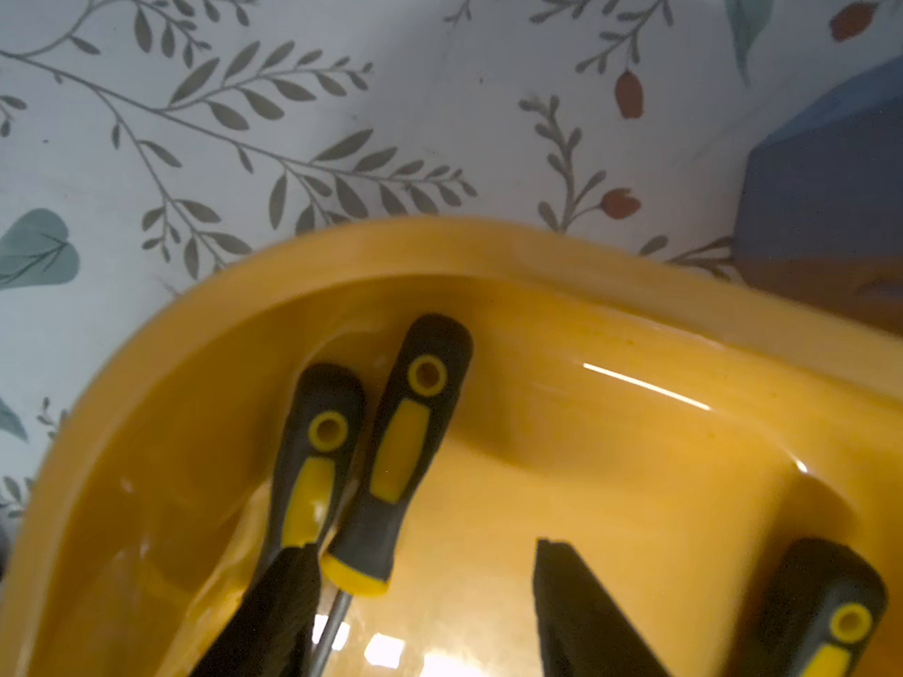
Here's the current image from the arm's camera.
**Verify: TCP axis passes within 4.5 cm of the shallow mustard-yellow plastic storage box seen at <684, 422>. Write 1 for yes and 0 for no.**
0

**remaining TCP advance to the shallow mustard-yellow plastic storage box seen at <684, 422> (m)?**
0.026 m.

